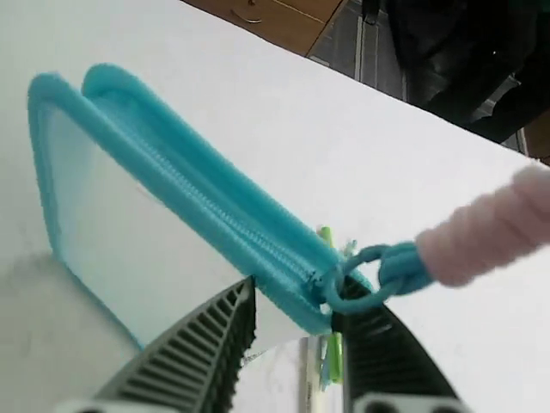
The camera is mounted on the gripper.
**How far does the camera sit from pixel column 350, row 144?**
About 406 mm

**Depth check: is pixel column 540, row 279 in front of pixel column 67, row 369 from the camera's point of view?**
No

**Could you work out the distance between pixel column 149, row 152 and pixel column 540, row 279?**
About 471 mm

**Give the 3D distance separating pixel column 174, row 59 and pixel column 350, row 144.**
About 191 mm

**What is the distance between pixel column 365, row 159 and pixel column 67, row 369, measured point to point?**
About 318 mm

